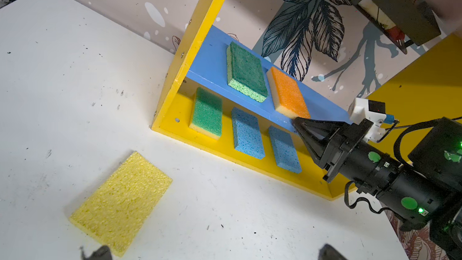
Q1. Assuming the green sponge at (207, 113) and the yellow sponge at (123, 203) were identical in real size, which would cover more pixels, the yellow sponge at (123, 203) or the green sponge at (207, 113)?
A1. The yellow sponge.

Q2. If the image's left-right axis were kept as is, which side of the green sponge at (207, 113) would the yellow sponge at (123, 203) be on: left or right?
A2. Left.

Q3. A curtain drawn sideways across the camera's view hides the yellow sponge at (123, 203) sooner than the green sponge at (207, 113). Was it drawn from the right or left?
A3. Left.

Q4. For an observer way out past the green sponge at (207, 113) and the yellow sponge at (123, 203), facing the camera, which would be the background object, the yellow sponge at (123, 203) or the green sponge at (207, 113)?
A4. The yellow sponge.

